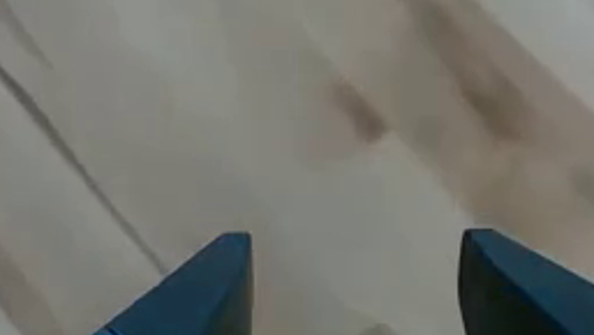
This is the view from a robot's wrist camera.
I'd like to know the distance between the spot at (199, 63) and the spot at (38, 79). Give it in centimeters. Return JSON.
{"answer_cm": 5}

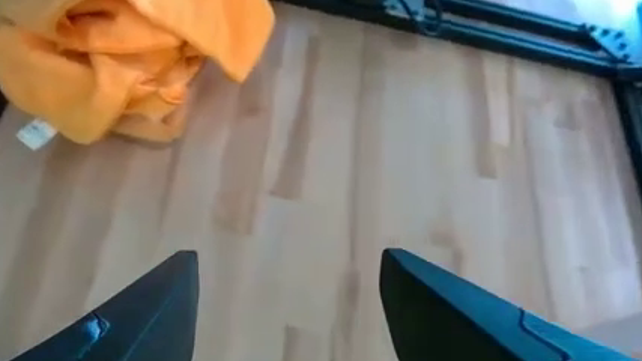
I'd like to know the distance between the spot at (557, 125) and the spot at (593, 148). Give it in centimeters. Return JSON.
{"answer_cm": 5}

